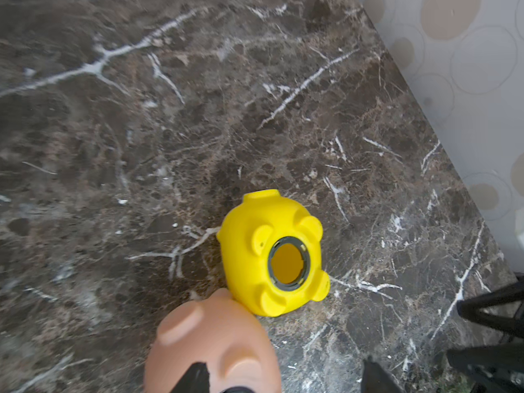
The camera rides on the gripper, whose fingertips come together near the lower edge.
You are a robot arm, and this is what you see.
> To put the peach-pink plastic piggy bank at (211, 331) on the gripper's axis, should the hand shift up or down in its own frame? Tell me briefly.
You'd move down.
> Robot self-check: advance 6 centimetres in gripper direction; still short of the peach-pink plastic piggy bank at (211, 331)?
Yes.
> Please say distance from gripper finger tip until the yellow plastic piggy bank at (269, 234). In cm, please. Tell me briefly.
Looks like 15.0 centimetres.
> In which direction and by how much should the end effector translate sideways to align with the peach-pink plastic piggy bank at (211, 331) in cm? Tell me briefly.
Just about 5.5 centimetres left.
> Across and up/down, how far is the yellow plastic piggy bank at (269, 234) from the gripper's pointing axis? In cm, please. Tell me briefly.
It's 1.2 centimetres left and 3.1 centimetres down.
